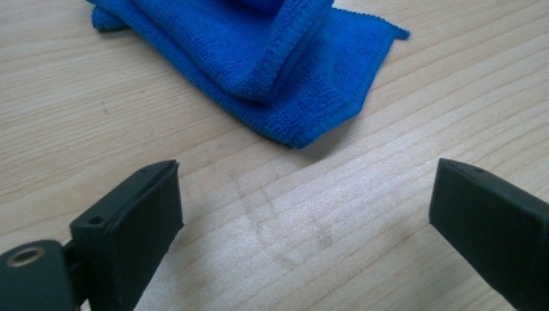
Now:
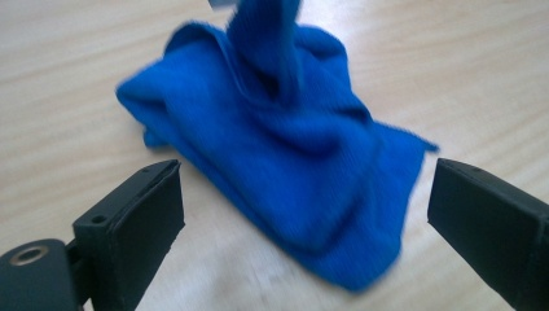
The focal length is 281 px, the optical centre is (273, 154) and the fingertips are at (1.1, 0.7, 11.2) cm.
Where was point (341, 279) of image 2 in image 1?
[292, 131]
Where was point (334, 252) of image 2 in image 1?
[285, 105]
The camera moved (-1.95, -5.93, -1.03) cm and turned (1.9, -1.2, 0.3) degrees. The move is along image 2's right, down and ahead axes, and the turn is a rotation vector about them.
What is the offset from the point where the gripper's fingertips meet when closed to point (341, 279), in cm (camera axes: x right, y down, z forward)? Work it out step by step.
In image 1: (292, 131)
Lens distortion: small
Without the rotation = (292, 131) rotated by (-1.9, 1.2, -0.3) degrees = (298, 140)
Parallax in y = 140 − 279 = -139 px
Pixels from centre = 140 − 154 = -14 px
Depth = (focal length × move down − pixels from centre × move ahead) / parallax = (281 × (-5.93) − (-14) × (-1.03)) / (-139) = (-1666.33 − 14.42) / (-139) = -1680.75 / (-139) = 12.1 cm
Right of the camera = (x − centre x) × depth / focal length = (341 − 273) × 12.1 / 281 = 2.9 cm
Down from the camera = (y − centre y) × depth / focal length = (279 − 154) × 12.1 / 281 = 5.4 cm
Offset = (right, down, depth) − fingertips = (2.9, 5.4, 12.1) − (1.1, 0.7, 11.2) = (1.8, 4.7, 0.9) cm
Would the fingertips close on that exact spot? no
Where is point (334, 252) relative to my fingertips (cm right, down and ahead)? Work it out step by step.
In image 1: (285, 105)
Lens distortion: small
Without the rotation = (285, 105) rotated by (-1.9, 1.2, -0.3) degrees = (291, 114)
Parallax in y = 114 − 252 = -138 px
Pixels from centre = 114 − 154 = -40 px
Depth = (focal length × move down − pixels from centre × move ahead) / parallax = (281 × (-5.93) − (-40) × (-1.03)) / (-138) = (-1666.33 − 41.2) / (-138) = -1707.53 / (-138) = 12.4 cm
Right of the camera = (x − centre x) × depth / focal length = (334 − 273) × 12.4 / 281 = 2.7 cm
Down from the camera = (y − centre y) × depth / focal length = (252 − 154) × 12.4 / 281 = 4.3 cm
Offset = (right, down, depth) − fingertips = (2.7, 4.3, 12.4) − (1.1, 0.7, 11.2) = (1.6, 3.6, 1.2) cm
Would the fingertips close on that exact spot? no
